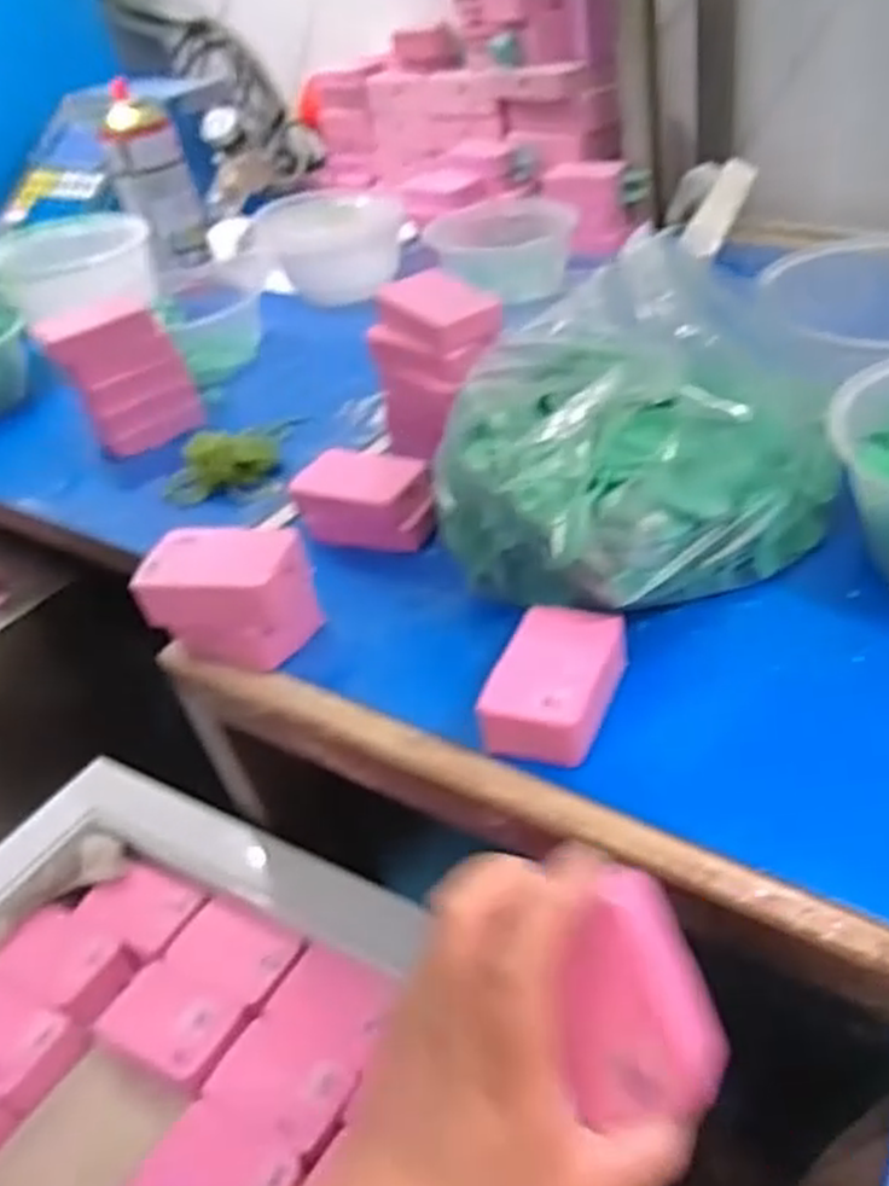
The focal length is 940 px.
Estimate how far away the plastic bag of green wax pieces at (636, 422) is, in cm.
47.7
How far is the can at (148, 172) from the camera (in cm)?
86.7
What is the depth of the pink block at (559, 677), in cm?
41.9
